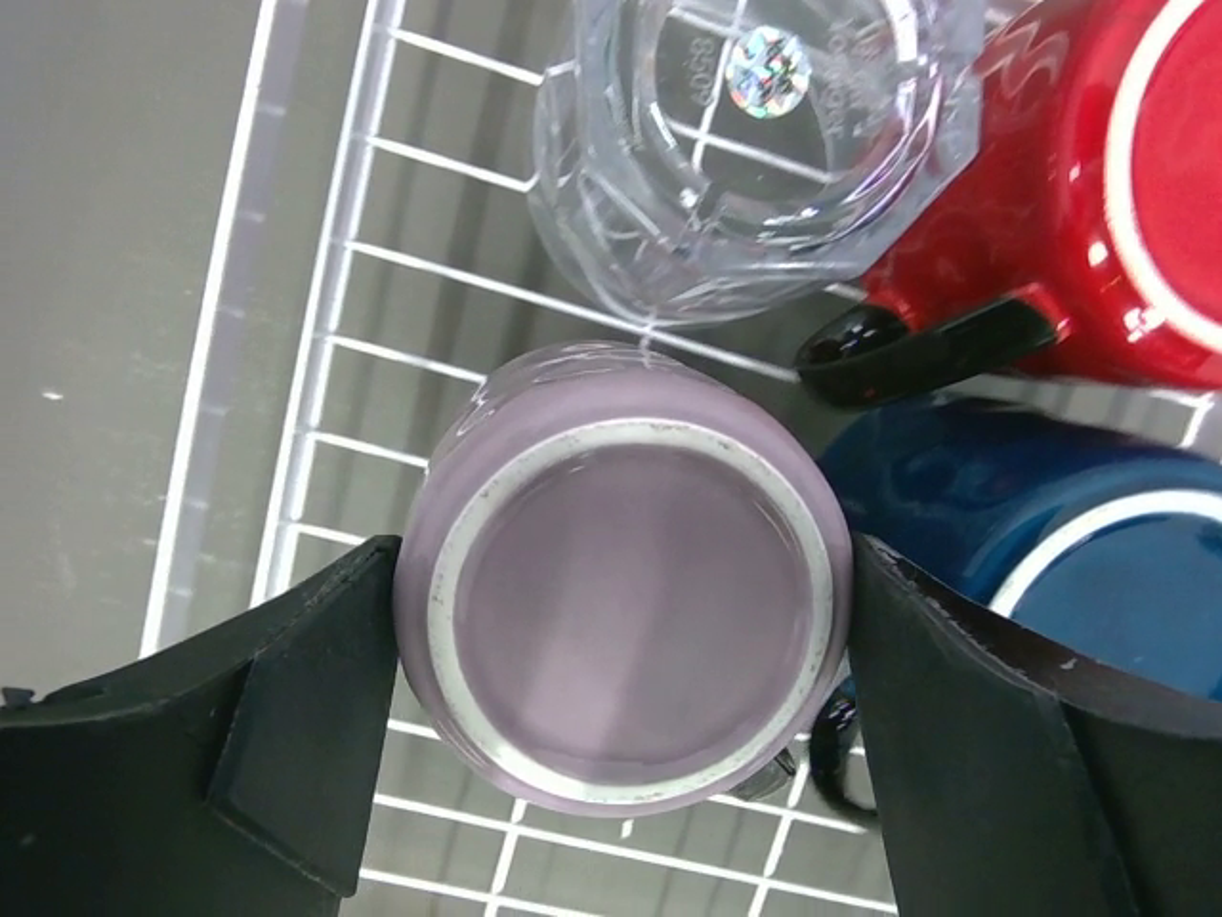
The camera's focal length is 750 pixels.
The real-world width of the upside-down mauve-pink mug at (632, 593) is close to 81 millimeters.
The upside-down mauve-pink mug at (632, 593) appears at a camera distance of 129 millimeters.
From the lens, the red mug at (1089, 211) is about 123 millimeters away.
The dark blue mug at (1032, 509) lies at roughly 135 millimeters from the camera.
